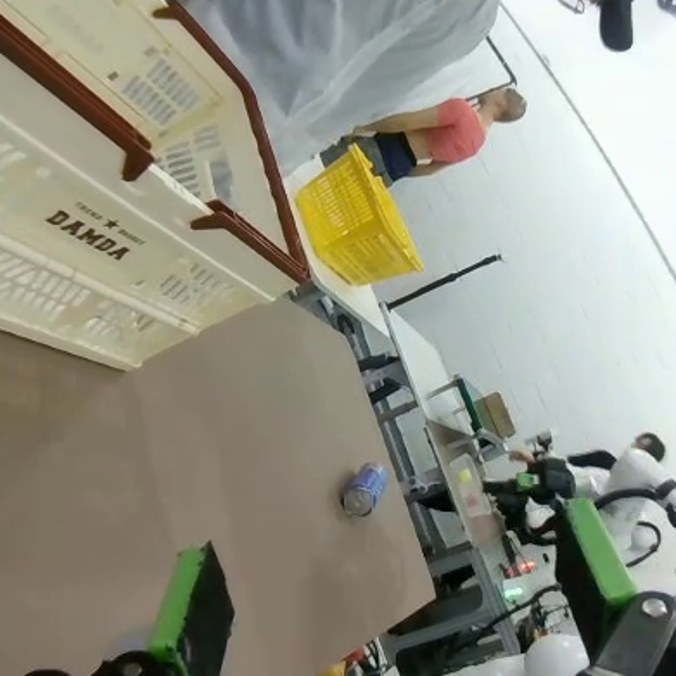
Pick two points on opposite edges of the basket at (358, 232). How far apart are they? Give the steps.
Real size ≈ 32.5 cm
Edge pixels: (327, 170), (381, 279)
Apparent size = √((381 − 327)² + (279 − 170)²) = 122 px
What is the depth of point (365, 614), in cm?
85.1
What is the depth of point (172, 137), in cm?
63.1
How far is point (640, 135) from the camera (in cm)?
433.4
